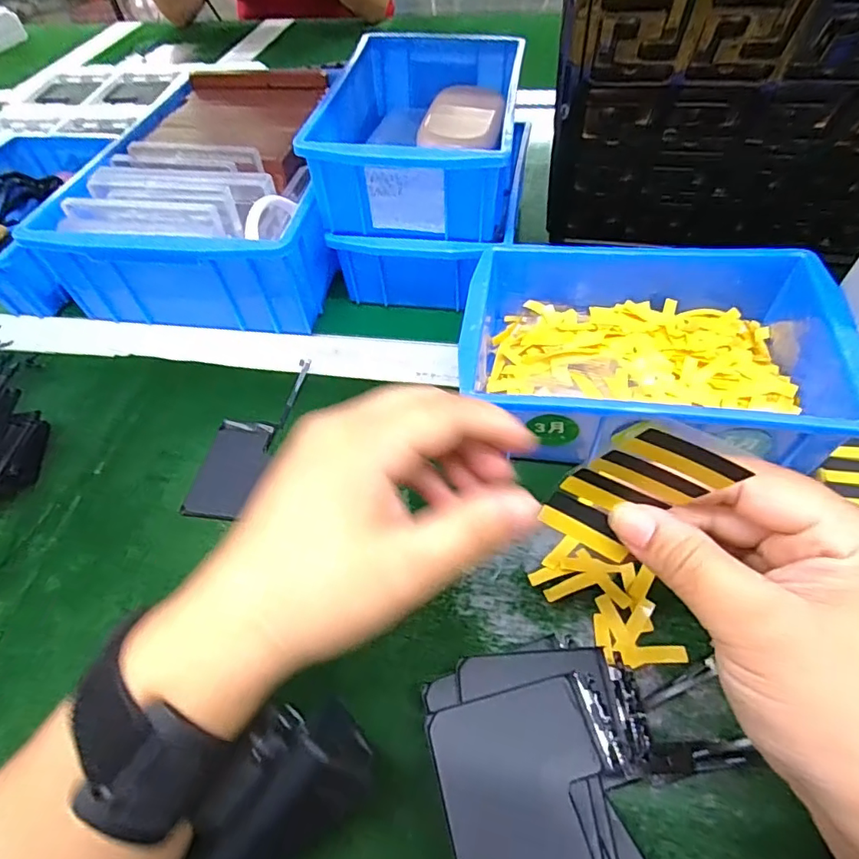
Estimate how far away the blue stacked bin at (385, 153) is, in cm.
38.0
